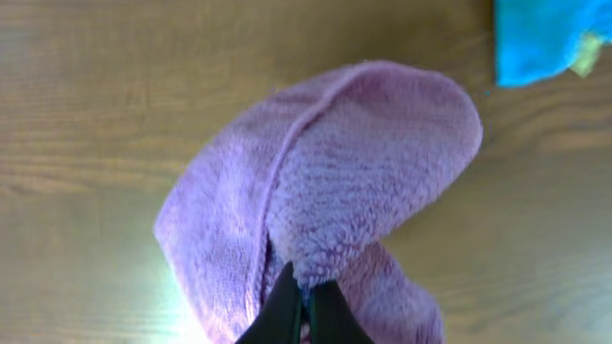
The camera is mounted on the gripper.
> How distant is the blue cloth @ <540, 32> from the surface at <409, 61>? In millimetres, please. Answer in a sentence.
The surface at <409, 61> and the blue cloth @ <540, 32> are 108 millimetres apart.
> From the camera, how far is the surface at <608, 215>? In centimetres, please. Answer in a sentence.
The surface at <608, 215> has a depth from the camera of 29.4 centimetres.
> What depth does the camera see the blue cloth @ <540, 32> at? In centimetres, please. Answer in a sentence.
Measured from the camera, the blue cloth @ <540, 32> is 26.5 centimetres away.
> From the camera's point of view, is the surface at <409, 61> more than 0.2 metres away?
Yes
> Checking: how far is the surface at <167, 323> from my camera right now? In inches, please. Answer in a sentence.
Relative to the camera, the surface at <167, 323> sits at a depth of 13.7 inches.
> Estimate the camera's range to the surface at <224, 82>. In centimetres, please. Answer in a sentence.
Relative to the camera, the surface at <224, 82> sits at a depth of 32.5 centimetres.
